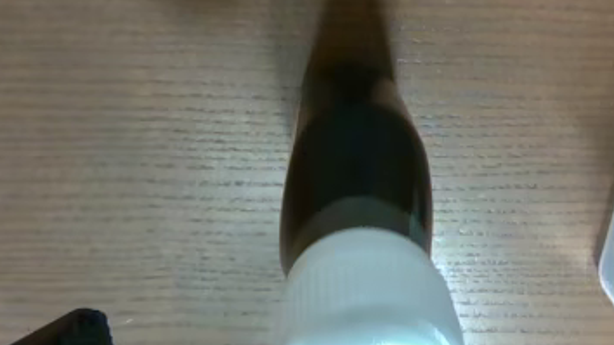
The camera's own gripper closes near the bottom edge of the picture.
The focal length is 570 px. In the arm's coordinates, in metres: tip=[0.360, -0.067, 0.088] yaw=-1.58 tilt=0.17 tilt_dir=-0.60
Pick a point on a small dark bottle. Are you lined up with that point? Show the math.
Small dark bottle: pixel (368, 326)
Spot straight below the gripper: (361, 335)
Error right in the picture ≈ 0.000 m
Error up in the picture ≈ 0.011 m
Picture right, in the arm's axes = (cos(yaw), sin(yaw)) = (cos(-1.58), sin(-1.58)) = (-0.009, -1.000)
Picture up, in the arm's axes = (-sin(yaw), cos(yaw)) = (1.000, -0.009)
Move = error right × picture right + error up × picture up = 0.000 × (-0.009, -1.000) + 0.011 × (1.000, -0.009) = (0.011, 0.000) m
Goal = tip + move = (0.360, -0.067) + (0.011, 0.000) = (0.371, -0.067) m
Distance to move = √(0.011² + 0.000²) = 0.011 m
Lined up (within 0.02 m)? 0.011 < 0.02, so yes
